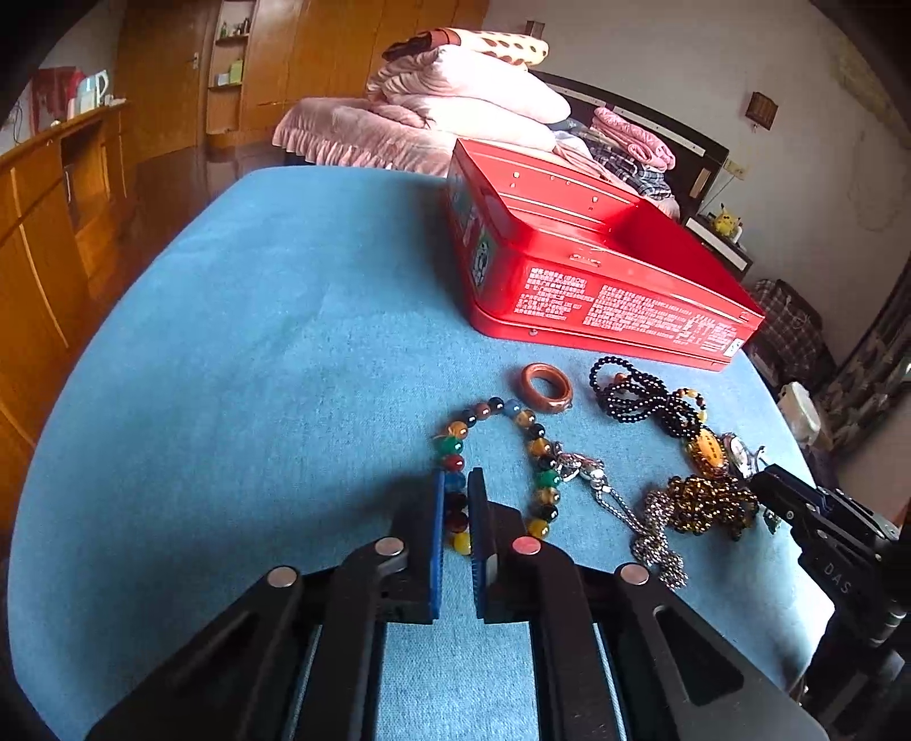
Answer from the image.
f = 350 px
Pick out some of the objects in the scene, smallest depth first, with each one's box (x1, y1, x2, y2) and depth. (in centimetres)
1. silver chain necklace: [552, 442, 688, 589], 12.4 cm
2. colorful bead bracelet: [434, 397, 561, 555], 13.7 cm
3. red metal box: [448, 140, 763, 370], 15.2 cm
4. brown ring: [520, 363, 573, 413], 16.3 cm
5. orange pendant: [687, 427, 728, 475], 16.7 cm
6. black bead bracelet: [589, 356, 707, 440], 18.6 cm
7. pink folded blanket: [370, 94, 556, 151], 87.4 cm
8. bed: [272, 72, 728, 221], 118.4 cm
9. pink folded blanket: [592, 107, 676, 172], 121.2 cm
10. yellow plush toy: [712, 203, 740, 238], 143.6 cm

